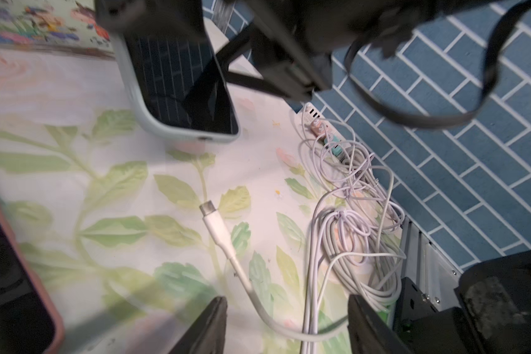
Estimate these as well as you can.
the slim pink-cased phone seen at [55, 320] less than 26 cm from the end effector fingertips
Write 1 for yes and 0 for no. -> 1
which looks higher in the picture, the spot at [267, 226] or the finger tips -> the spot at [267, 226]
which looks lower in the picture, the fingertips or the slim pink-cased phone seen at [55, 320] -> the slim pink-cased phone seen at [55, 320]
